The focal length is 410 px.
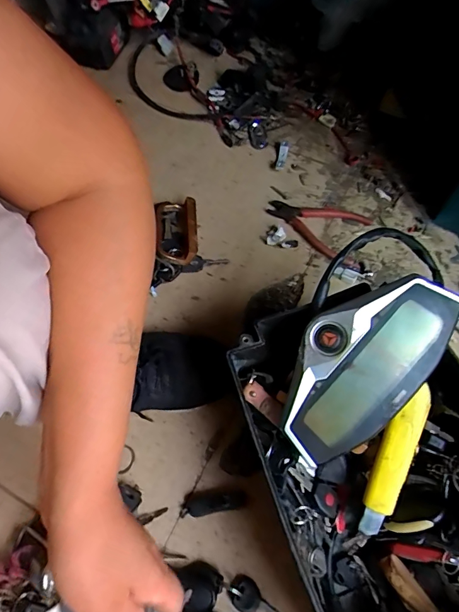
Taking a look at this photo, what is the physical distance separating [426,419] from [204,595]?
0.273 metres

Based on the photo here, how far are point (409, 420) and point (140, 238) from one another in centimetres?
30.3

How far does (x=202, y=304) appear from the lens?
1.822 ft

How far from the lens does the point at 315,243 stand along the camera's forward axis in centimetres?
57.7

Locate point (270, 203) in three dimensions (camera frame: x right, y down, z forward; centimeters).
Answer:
(6.1, -15.2, 61.4)

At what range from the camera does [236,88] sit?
2.296ft

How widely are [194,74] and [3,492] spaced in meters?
0.669

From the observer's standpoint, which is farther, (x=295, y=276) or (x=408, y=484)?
(x=295, y=276)

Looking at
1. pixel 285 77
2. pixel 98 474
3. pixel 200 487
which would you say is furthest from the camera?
pixel 285 77

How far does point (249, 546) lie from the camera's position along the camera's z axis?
437 mm

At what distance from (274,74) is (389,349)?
561 millimetres

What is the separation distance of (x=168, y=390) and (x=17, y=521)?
0.718ft

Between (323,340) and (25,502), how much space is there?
1.234 feet

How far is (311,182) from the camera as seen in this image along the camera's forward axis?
0.629 m

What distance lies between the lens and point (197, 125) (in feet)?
2.233

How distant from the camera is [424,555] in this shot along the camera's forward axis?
1.266 ft

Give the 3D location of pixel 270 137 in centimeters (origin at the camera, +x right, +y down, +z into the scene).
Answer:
(6.6, -27.4, 67.2)

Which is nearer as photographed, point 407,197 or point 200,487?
point 200,487

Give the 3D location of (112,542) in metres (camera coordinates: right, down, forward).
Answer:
(-0.072, 0.145, 0.254)

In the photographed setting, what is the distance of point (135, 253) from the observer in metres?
0.256

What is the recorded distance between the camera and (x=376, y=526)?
39.6 centimetres

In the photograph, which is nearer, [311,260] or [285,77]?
[311,260]

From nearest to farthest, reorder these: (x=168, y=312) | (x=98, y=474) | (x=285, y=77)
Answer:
(x=98, y=474)
(x=168, y=312)
(x=285, y=77)
